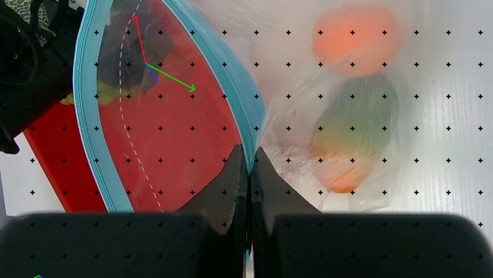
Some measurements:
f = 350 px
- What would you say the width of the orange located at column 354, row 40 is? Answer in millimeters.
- Something like 85 mm.
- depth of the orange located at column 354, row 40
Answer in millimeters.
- The orange located at column 354, row 40 sits about 341 mm away.
